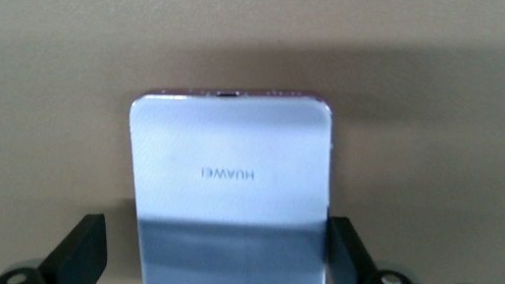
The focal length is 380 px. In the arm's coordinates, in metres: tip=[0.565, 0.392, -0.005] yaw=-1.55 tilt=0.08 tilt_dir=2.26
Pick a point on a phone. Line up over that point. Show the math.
Phone: pixel (230, 197)
Going straight down, the gripper lands at: (221, 226)
Offset right in the image: about 0.006 m
Offset up in the image: about 0.024 m
Image right, in the arm's axes = (cos(yaw), sin(yaw)) = (cos(-1.55), sin(-1.55)) = (0.021, -1.000)
Image up, in the arm's axes = (-sin(yaw), cos(yaw)) = (1.000, 0.021)
Move = offset right * image right + offset up * image up = 0.006 * (0.021, -1.000) + 0.024 * (1.000, 0.021) = (0.024, -0.005) m
Target = tip + move = (0.565, 0.392) + (0.024, -0.005) = (0.589, 0.387) m
Distance to move = sqrt(0.024^2 + (-0.005)^2) = 0.025 m
Lined up before the move (within 0.02 m)? 0.025 >= 0.02, so no
